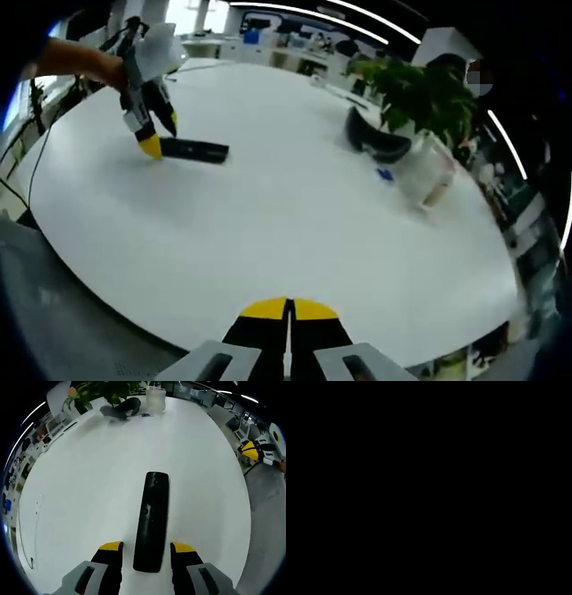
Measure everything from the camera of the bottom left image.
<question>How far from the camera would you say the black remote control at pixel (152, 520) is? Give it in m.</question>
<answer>0.128m</answer>
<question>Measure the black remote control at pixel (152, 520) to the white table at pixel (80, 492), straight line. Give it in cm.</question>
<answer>15.4cm</answer>
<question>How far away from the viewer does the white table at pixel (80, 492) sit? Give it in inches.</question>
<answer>6.3in</answer>
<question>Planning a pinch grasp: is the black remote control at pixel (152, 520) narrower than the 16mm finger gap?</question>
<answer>no</answer>
